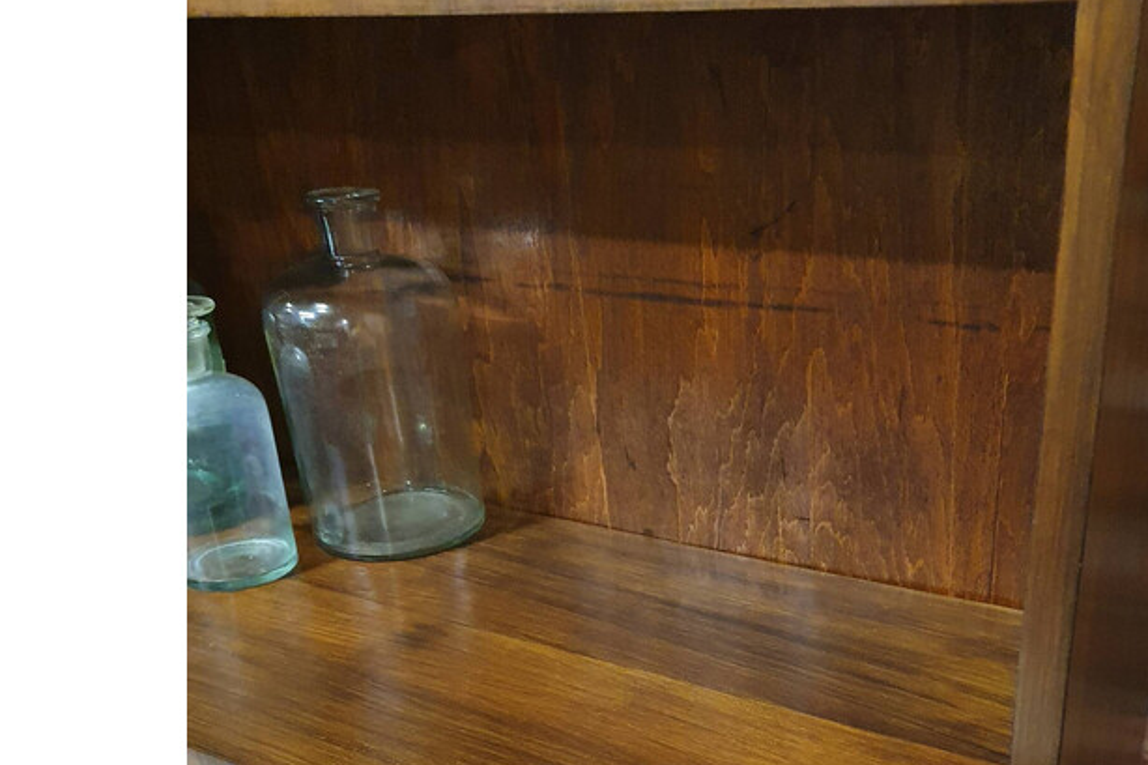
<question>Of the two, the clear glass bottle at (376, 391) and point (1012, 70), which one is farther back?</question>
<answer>The clear glass bottle at (376, 391).</answer>
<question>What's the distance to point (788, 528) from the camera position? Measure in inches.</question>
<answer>55.1 inches.</answer>
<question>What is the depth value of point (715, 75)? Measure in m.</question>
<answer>1.279 metres.</answer>
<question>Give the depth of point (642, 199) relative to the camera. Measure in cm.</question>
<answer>134.0 centimetres.</answer>
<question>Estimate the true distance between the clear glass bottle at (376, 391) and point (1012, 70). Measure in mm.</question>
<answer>563 millimetres.</answer>
